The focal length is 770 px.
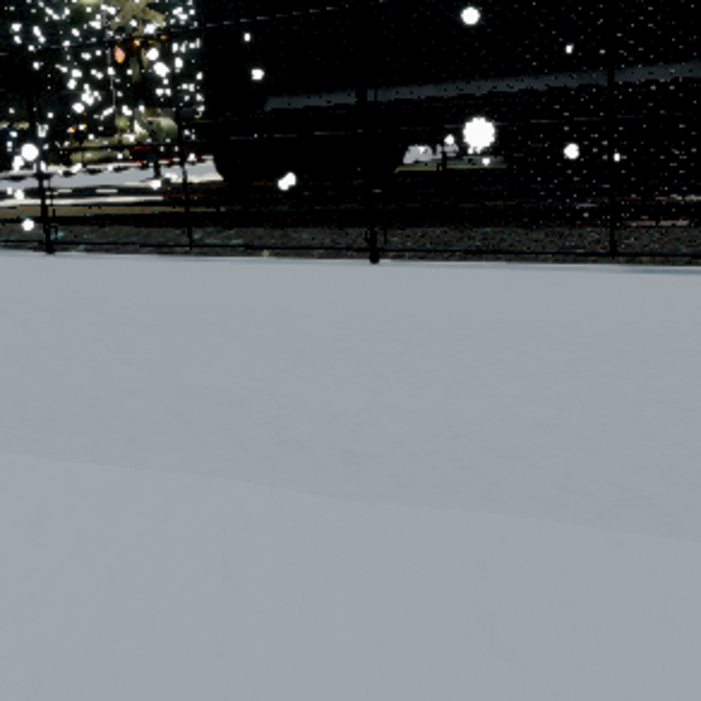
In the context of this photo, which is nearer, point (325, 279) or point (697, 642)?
point (697, 642)

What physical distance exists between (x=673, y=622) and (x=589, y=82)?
395 inches

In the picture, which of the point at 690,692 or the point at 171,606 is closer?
the point at 690,692

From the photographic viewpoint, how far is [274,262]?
23.6ft

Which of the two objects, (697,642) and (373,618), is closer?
(697,642)

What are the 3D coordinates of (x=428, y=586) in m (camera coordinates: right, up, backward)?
(0.18, -0.50, -1.73)

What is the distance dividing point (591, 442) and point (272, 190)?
11.3 m

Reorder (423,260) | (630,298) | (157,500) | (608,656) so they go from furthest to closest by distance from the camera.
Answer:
1. (423,260)
2. (630,298)
3. (157,500)
4. (608,656)

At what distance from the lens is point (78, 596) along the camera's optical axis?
1.83m

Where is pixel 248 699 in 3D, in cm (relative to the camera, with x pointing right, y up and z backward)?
(-17, -61, -147)

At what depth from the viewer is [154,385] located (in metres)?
4.53

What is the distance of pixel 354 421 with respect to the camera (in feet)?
12.5

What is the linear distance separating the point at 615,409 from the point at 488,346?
2.74 feet

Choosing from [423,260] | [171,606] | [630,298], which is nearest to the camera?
[171,606]

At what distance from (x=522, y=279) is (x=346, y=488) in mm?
2811

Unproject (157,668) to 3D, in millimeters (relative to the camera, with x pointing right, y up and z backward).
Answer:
(-356, -590, -1579)

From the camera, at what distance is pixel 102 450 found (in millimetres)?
4011

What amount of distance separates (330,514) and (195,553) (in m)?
0.34

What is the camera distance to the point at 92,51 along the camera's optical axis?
54991 mm

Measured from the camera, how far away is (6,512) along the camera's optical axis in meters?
2.29

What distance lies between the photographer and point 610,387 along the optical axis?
11.5 feet

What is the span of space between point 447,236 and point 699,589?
5.73m

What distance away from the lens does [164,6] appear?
60.5 meters
